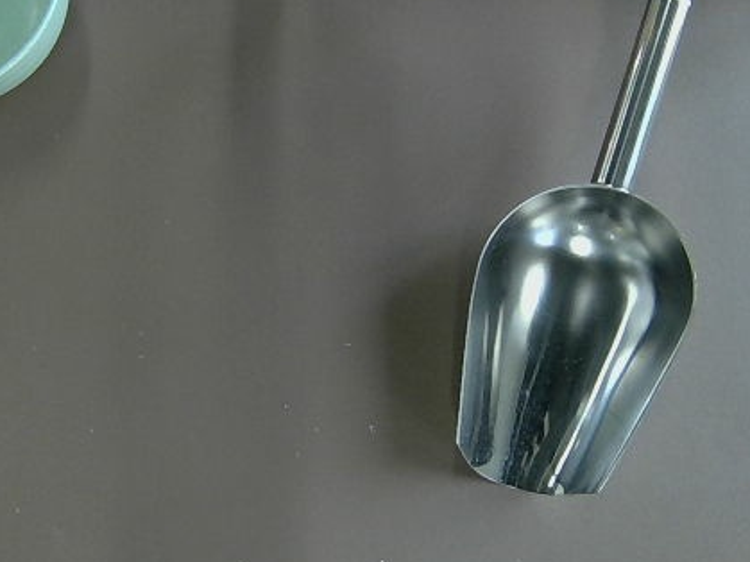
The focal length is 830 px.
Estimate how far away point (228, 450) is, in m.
0.412
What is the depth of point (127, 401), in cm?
41.8
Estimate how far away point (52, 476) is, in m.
0.415
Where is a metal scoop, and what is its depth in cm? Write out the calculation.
Pixel: (584, 276)
Edges: (512, 212), (691, 271)
Span in the image = sqrt((691 - 512)**2 + (271 - 212)**2) = 188 px
Actual span ~ 8.3 cm
Distance = focal length * actual span / span in the image = 830 * 8.3 / 188 = 36.6 cm
